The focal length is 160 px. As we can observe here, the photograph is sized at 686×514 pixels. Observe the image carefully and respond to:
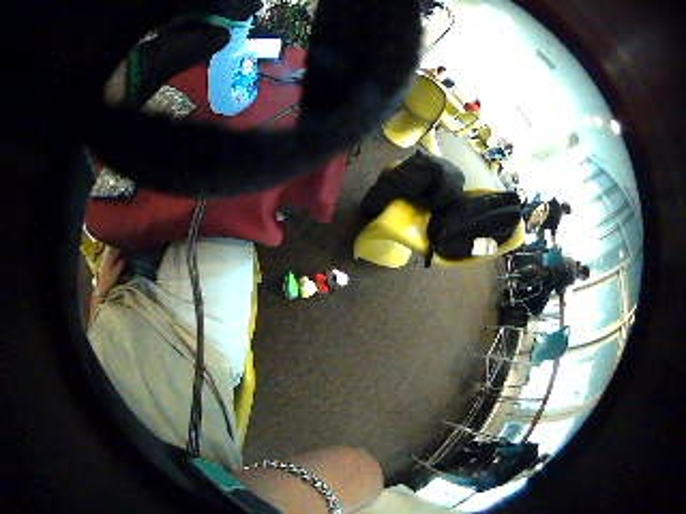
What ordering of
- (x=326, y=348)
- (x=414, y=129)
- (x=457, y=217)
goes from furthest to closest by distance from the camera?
1. (x=414, y=129)
2. (x=326, y=348)
3. (x=457, y=217)

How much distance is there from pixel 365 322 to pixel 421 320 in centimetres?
42.0

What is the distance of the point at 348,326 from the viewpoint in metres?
0.907

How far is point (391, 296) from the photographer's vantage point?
3.300ft

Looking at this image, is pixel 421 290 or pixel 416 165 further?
pixel 421 290

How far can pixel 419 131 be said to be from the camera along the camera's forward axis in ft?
4.142

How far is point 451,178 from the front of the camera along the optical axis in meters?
0.610

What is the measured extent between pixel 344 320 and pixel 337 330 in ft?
0.246

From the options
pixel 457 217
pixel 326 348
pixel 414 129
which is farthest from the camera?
pixel 414 129

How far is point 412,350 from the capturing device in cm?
96.1

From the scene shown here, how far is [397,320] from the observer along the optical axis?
98.5 centimetres

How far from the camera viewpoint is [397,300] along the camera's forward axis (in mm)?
1009

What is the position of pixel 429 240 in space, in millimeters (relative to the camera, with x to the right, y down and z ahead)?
(358, -29, 663)

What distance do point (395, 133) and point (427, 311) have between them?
160.7cm

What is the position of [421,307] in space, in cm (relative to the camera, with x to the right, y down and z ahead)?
(51.3, 42.1, 103.7)

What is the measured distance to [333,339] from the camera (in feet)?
2.862

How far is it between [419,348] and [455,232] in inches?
34.61

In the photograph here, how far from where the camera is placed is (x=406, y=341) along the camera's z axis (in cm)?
96.5

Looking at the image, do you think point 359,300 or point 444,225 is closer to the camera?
point 444,225

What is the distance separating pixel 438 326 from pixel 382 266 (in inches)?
25.87

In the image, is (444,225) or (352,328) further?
(352,328)

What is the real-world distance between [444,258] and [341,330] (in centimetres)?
69.0

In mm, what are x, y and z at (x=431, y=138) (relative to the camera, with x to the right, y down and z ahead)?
(912, -1196, 1417)
